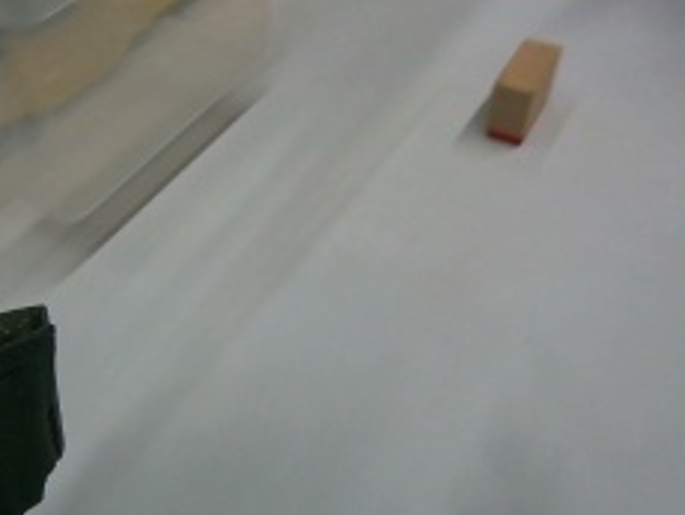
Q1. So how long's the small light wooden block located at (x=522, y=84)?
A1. 4.1 centimetres

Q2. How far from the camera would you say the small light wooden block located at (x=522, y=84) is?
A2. 23.4 centimetres

